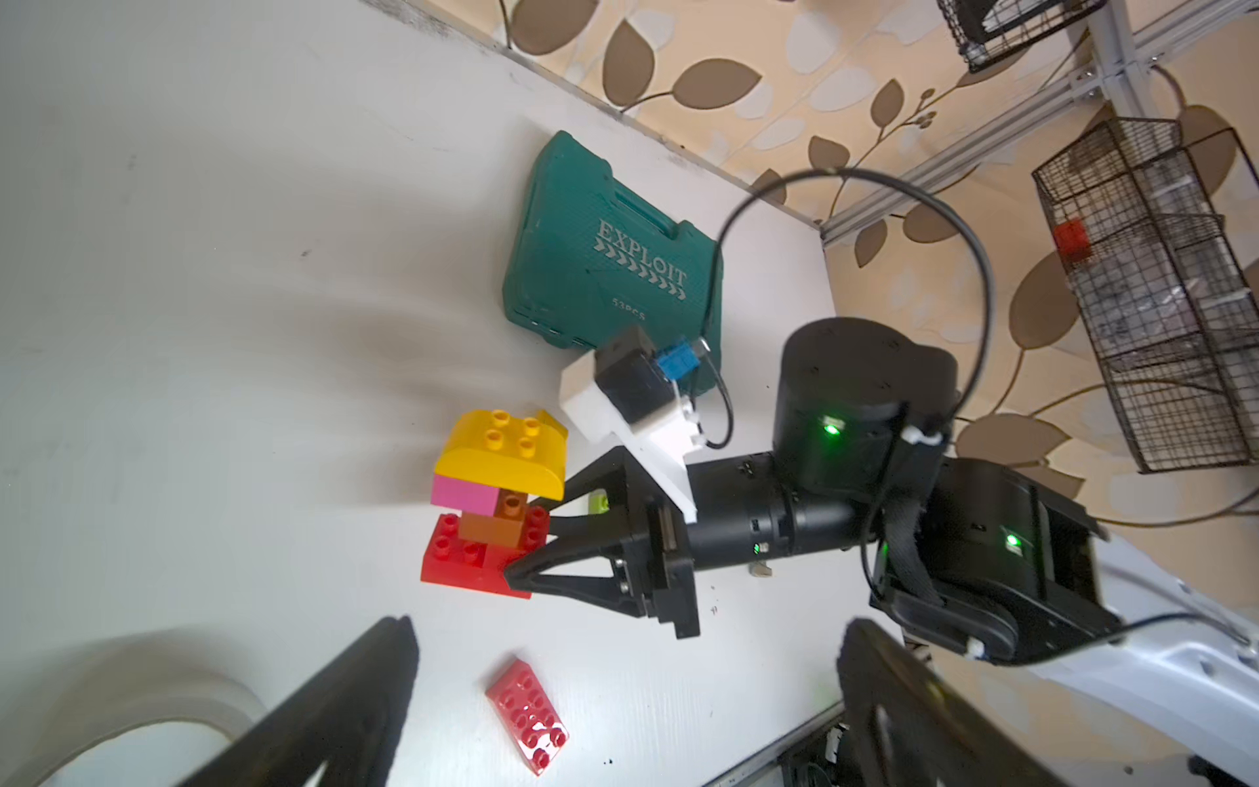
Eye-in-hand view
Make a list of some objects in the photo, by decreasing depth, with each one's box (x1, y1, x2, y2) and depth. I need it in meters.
red toy brick: [1052, 219, 1091, 265], 0.551 m
green plastic tool case: [503, 131, 721, 368], 0.414 m
red toy brick: [486, 659, 569, 775], 0.317 m
red toy brick: [421, 506, 550, 599], 0.250 m

